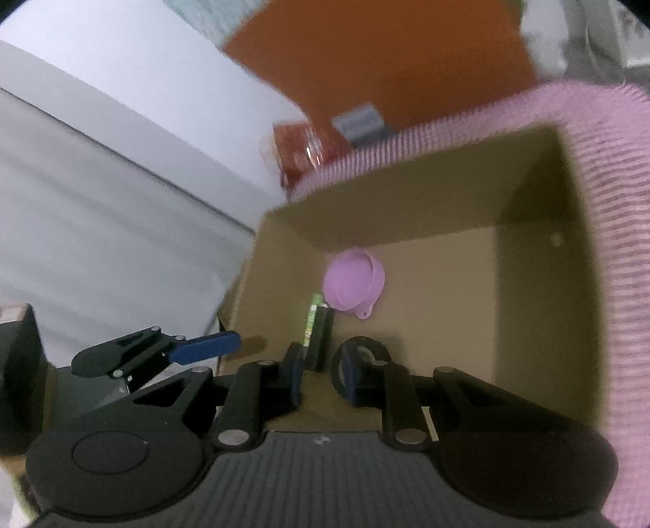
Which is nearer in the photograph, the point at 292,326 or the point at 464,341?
the point at 464,341

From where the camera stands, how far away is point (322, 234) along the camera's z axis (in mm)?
353

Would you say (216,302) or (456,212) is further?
(216,302)

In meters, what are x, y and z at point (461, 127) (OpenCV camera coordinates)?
(0.173, -0.184, 0.316)

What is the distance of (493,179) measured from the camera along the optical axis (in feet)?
0.656

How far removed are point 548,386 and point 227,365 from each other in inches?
11.33

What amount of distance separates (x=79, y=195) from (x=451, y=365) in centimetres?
120.8

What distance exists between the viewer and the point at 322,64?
391mm

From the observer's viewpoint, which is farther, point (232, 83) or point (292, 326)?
point (232, 83)

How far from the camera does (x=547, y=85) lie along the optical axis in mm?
236

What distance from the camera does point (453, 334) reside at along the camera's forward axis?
0.247 metres

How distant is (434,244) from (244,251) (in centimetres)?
114.1

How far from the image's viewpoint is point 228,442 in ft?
0.176

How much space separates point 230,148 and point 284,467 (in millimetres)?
1062

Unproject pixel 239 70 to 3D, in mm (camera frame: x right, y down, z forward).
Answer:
(-348, -848, 1012)

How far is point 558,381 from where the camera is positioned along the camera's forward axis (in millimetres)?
165

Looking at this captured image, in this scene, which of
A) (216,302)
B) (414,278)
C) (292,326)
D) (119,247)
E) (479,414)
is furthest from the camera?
(216,302)

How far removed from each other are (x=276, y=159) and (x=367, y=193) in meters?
0.907

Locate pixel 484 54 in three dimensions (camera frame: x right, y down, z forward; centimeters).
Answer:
(22.7, -31.0, 29.2)

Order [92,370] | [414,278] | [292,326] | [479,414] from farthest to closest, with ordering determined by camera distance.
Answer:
1. [292,326]
2. [414,278]
3. [92,370]
4. [479,414]

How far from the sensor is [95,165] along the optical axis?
832 mm

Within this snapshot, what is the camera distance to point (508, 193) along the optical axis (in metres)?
0.207

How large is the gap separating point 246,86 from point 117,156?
58.6cm
